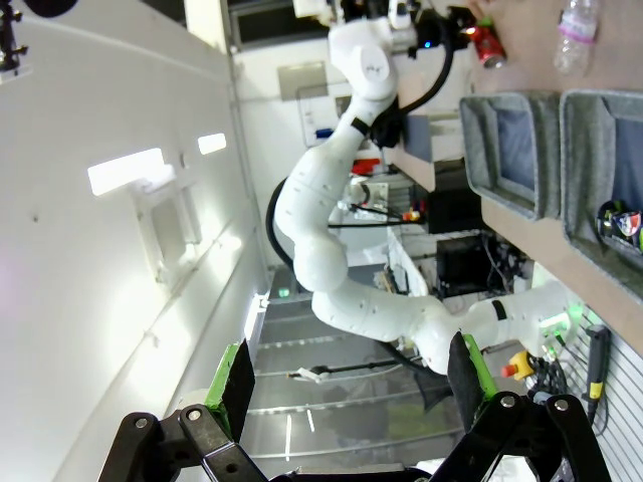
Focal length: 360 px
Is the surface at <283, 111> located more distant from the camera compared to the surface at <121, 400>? Yes.
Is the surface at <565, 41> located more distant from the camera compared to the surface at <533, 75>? No.
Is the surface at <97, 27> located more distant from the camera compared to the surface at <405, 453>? No.
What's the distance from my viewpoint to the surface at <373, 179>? Approximately 2.20 m.
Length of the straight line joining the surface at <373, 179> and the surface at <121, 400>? Approximately 2.02 m.
